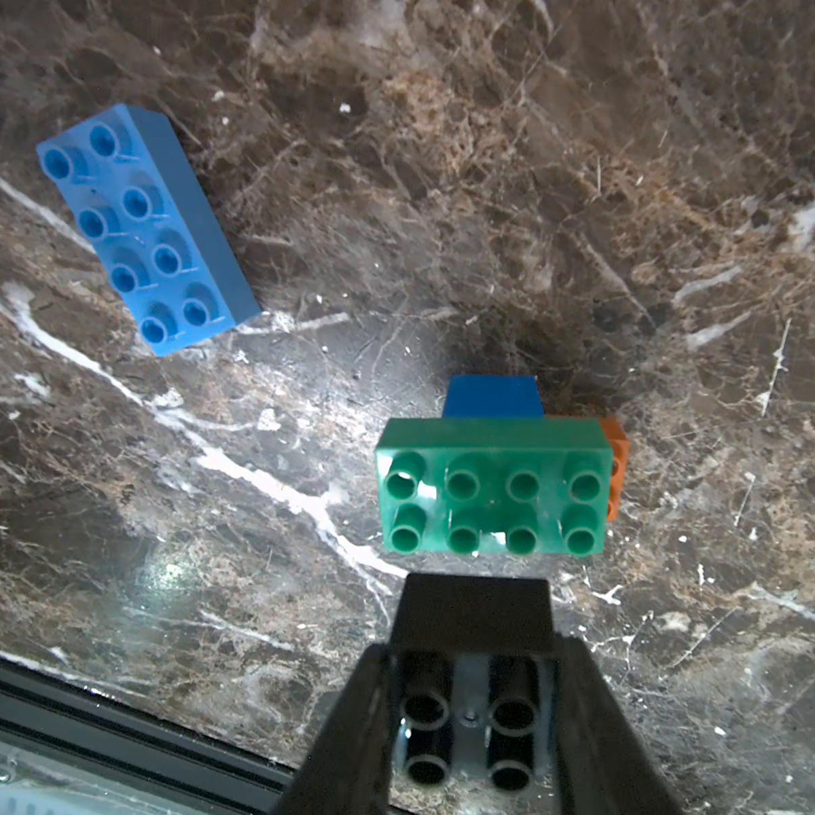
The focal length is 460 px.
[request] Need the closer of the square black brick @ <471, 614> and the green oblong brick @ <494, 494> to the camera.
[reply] The square black brick.
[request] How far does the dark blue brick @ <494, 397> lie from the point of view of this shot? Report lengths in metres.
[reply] About 0.155 m.
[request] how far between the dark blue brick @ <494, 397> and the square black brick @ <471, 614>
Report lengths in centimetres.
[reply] About 7.7 cm.
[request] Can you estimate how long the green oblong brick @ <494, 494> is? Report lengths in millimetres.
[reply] About 62 mm.
